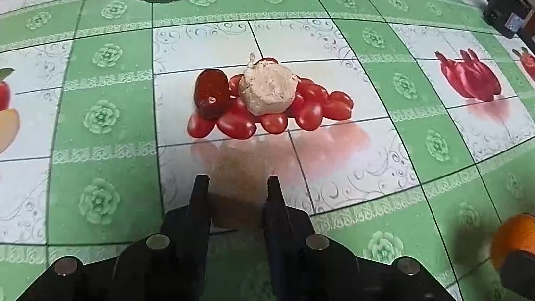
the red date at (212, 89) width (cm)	1.8
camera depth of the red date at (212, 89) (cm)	15.2
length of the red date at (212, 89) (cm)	2.7
